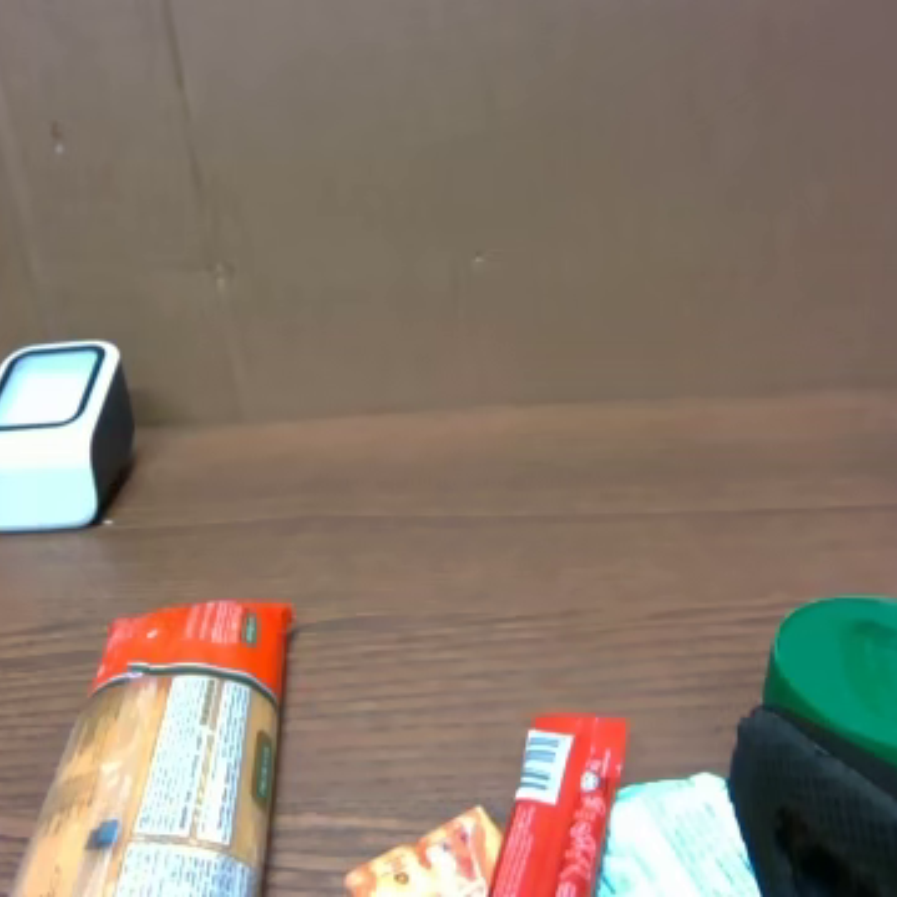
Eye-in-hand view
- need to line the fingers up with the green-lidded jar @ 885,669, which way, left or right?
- Aligning the TCP with the green-lidded jar @ 885,669 requires a shift to the right.
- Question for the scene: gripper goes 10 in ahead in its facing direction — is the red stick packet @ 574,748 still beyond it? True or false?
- false
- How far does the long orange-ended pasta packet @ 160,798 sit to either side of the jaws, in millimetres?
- The lateral move that lines the hand up with the long orange-ended pasta packet @ 160,798 is 65 mm to the left.
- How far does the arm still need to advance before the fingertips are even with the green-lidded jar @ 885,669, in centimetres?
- Along the gripper's pointing direction, the green-lidded jar @ 885,669 lies ahead of the fingertips by 11.1 cm.
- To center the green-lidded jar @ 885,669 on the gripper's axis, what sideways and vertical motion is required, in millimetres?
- To center the green-lidded jar @ 885,669 on the tool axis, the gripper moves 153 mm to the right and 82 mm down.
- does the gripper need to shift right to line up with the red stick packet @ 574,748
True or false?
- true
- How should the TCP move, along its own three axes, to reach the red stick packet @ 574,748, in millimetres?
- In the gripper's frame, the offset from the fingertips to the red stick packet @ 574,748 is 76 mm to the right, 137 mm down and 136 mm forward.
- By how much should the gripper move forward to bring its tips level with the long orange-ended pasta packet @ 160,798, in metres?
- Ignoring sideways offset, the long orange-ended pasta packet @ 160,798 is ahead of the fingertips along the gripper's pointing direction by 0.129 m.
